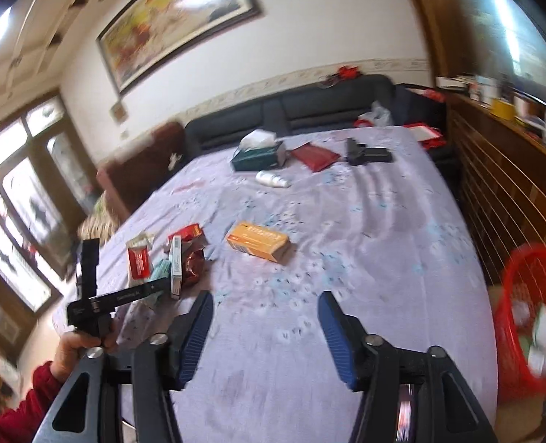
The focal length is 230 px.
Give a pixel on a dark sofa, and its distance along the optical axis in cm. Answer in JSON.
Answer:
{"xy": [306, 98], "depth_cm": 142.7}

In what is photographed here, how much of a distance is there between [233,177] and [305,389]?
1.833 ft

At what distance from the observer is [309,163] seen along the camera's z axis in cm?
54.8

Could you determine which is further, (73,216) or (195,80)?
(73,216)

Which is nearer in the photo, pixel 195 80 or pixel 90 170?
pixel 195 80

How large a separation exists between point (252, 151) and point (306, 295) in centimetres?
45.9

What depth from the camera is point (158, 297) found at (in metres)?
0.33

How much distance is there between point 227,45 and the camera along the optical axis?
1.46 metres

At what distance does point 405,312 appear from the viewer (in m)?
0.21

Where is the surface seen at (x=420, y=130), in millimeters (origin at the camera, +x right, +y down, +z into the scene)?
(808, -513, 986)

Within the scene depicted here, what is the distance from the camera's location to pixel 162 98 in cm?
191.9

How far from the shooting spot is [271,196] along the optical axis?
49.3cm

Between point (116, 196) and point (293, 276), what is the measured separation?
5.706 ft

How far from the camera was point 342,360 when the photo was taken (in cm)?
7.3

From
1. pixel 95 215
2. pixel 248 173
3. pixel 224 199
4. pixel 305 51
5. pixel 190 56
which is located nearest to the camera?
pixel 224 199

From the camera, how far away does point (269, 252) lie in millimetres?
322

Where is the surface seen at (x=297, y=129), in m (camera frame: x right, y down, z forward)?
(0.176, -0.648, 1.511)

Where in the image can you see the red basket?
[529,313]

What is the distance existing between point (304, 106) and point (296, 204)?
1.28 meters
